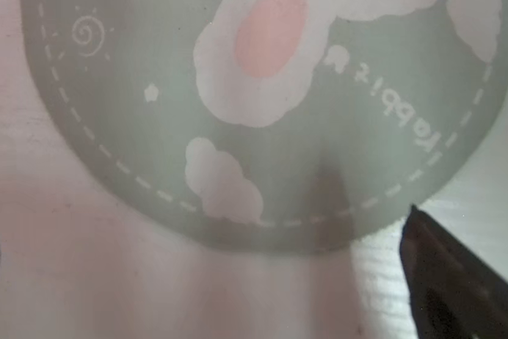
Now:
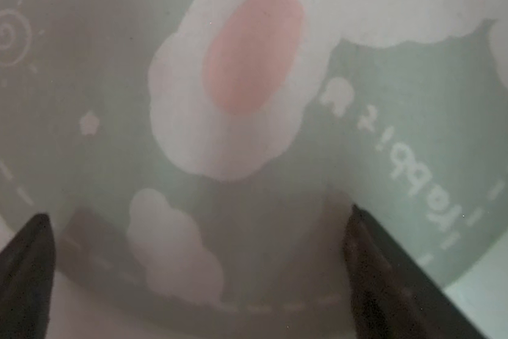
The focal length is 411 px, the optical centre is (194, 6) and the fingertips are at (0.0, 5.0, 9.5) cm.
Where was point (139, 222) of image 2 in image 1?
[193, 163]
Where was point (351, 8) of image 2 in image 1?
out of view
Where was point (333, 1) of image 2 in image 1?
out of view
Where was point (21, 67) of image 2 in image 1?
[98, 56]
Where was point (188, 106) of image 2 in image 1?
[225, 75]
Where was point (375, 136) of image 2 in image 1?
[369, 85]
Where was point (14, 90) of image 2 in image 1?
[93, 73]
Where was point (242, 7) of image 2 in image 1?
[259, 0]
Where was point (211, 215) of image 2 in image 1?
[249, 154]
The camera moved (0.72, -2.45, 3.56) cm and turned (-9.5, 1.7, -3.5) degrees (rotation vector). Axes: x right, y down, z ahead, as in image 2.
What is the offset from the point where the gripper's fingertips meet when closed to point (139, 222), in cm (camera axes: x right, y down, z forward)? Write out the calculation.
Match in image 1: (193, 163)
Lens distortion: small
With the camera's turn undone = (193, 163) rotated by (9.5, -1.7, 3.5) degrees = (174, 88)
Disparity in y = 88 − 222 = -134 px
Pixels from centre = 88 − 6 = 82 px
Depth = (focal length × move down − pixels from centre × move ahead) / disparity = (411 × (-2.45) − 82 × 3.56) / (-134) = (-1006.95 − 291.92) / (-134) = -1298.87 / (-134) = 9.7 cm
Right of the camera ≈ -1.3 cm
Down from the camera ≈ 4.8 cm
From the fingertips = (right, down, depth) − fingertips = (-1.3, 4.8, 9.7) − (0.0, 5.0, 9.5) = (-1.3, -0.2, 0.2) cm
Would the fingertips close on that exact spot? yes
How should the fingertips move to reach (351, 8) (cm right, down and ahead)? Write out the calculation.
Match in image 1: out of view, so can't triangulate
Depth by eye ≈ 10.4 cm
Right of the camera = (x − centre x) × depth / focal length = (351 − 194) × 10.4 / 411 = 4.0 cm
Down from the camera = (y − centre y) × depth / focal length = (8 − 6) × 10.4 / 411 = 0.1 cm
From the fingertips = (right, down, depth) − fingertips = (4.0, 0.1, 10.4) − (0.0, 5.0, 9.5) = (4.0, -4.9, 0.9) cm
Would the fingertips close on that exact spot? no
